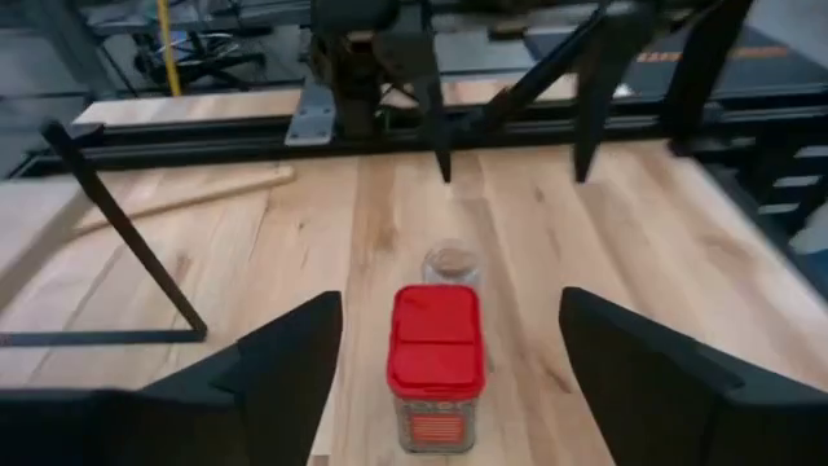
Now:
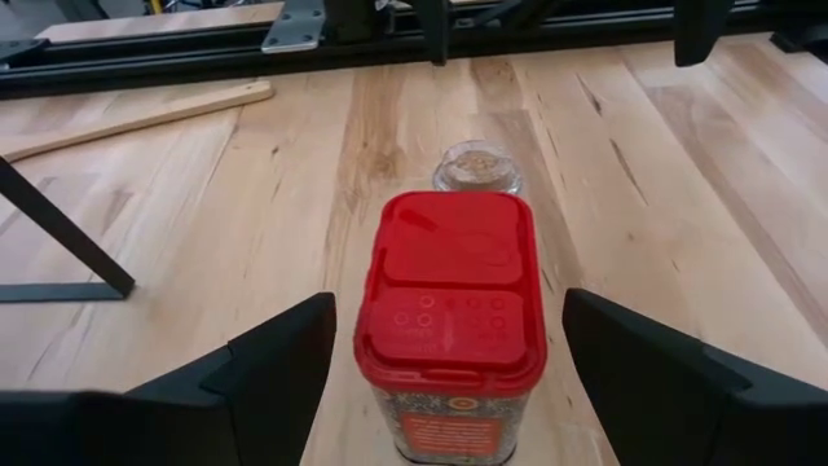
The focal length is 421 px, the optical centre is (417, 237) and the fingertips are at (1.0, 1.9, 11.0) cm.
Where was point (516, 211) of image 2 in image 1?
[471, 299]
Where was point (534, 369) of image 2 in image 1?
[480, 386]
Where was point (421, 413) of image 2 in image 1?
[421, 413]
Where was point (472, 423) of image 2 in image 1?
[450, 418]
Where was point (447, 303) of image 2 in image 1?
[433, 352]
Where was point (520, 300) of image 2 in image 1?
[473, 349]
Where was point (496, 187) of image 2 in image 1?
[464, 272]
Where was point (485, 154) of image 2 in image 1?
[457, 250]
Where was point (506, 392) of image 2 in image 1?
[466, 398]
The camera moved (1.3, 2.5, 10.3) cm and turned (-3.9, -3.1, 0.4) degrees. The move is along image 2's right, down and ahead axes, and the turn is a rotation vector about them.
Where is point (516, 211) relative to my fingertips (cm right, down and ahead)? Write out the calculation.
Match in image 1: (471, 299)
Lens distortion: small
Without the rotation = (471, 299) rotated by (3.9, 3.1, -0.4) degrees = (494, 270)
Parallax in y = 270 - 211 = 59 px
Pixels from centre = 270 - 237 = 33 px
Depth = (focal length * move down - pixels from centre * move ahead) / parallax = (421 * 2.5 - 33 * 10.3) / 59 = (1052.5 - 339.9) / 59 = 712.6 / 59 = 12.1 cm
Right of the camera = (x - centre x) * depth / focal length = (516 - 417) * 12.1 / 421 = 2.8 cm
Down from the camera = (y - centre y) * depth / focal length = (211 - 237) * 12.1 / 421 = -0.7 cm
From the fingertips = (right, down, depth) - fingertips = (2.8, -0.7, 12.1) - (1.0, 1.9, 11.0) = (1.8, -2.6, 1.1) cm
Is that point where the fingertips would close? no
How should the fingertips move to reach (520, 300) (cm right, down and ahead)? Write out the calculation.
Match in image 1: (473, 349)
Lens distortion: small
Without the rotation = (473, 349) rotated by (3.9, 3.1, -0.4) degrees = (496, 319)
Parallax in x = 496 - 520 = -24 px
Pixels from centre = 496 - 417 = 79 px
Depth = (focal length * move right - pixels from centre * move ahead) / parallax = (421 * 1.3 - 79 * 10.3) / (-24) = (547.3 - 813.7) / (-24) = -266.4 / (-24) = 11.1 cm
Right of the camera = (x - centre x) * depth / focal length = (520 - 417) * 11.1 / 421 = 2.7 cm
Down from the camera = (y - centre y) * depth / focal length = (300 - 237) * 11.1 / 421 = 1.7 cm
From the fingertips = (right, down, depth) - fingertips = (2.7, 1.7, 11.1) - (1.0, 1.9, 11.0) = (1.7, -0.2, 0.1) cm
Is that point where the fingertips would close? yes
